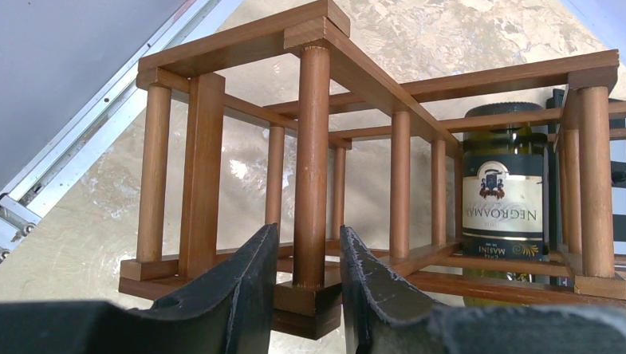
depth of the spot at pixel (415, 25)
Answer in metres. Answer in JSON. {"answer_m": 0.419}
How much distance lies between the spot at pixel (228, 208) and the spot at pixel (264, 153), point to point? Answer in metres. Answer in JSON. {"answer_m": 0.068}
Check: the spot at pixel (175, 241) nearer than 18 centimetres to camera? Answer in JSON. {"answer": false}
